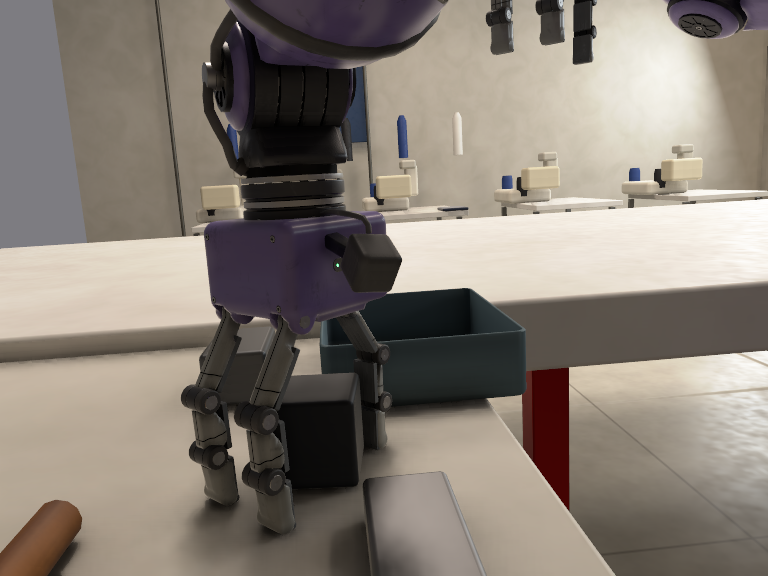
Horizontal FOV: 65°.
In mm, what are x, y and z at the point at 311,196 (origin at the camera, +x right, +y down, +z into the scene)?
(-42, -53, 354)

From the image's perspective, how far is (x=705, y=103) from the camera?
8449mm

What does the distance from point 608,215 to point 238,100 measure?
6.372 feet

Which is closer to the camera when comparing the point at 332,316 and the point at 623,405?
the point at 332,316

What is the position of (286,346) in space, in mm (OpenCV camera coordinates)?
(-55, 33, 341)

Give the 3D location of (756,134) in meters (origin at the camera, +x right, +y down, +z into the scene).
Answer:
(5.268, -2.171, 8.589)

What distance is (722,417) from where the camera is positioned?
2385 millimetres

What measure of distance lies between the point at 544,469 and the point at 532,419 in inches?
3.40

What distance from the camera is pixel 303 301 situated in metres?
0.338

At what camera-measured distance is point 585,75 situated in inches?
324.36

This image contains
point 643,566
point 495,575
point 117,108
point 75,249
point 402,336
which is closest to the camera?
point 495,575

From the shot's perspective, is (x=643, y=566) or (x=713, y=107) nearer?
(x=643, y=566)

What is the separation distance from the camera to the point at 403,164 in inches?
245.81

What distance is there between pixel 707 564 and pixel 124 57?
8.242 metres

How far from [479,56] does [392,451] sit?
27.461ft

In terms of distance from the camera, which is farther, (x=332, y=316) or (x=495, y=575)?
(x=332, y=316)

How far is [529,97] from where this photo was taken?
26.978 ft

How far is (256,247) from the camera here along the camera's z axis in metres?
0.340

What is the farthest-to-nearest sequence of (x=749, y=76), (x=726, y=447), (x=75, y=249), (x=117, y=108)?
1. (x=749, y=76)
2. (x=117, y=108)
3. (x=726, y=447)
4. (x=75, y=249)

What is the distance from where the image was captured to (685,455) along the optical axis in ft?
6.871

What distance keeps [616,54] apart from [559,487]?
8539 mm

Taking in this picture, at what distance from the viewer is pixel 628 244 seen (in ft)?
4.221

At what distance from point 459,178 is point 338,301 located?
8178 millimetres
